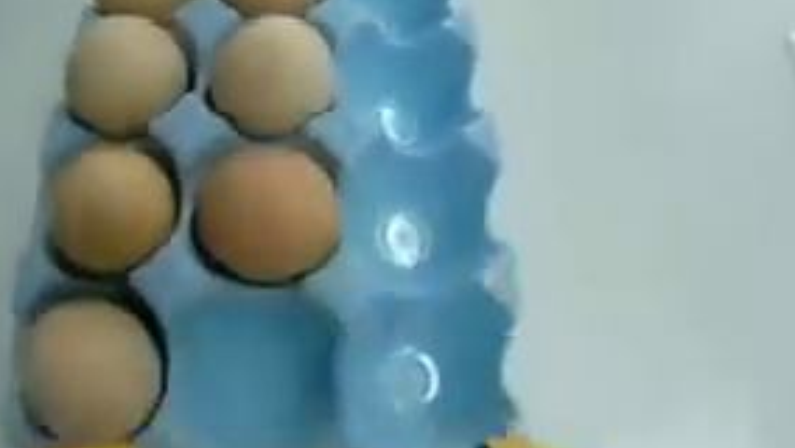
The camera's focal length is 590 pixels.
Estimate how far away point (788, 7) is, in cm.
28.1
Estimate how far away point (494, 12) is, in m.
0.256
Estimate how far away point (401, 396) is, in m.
0.148
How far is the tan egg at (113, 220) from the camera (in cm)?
15.9
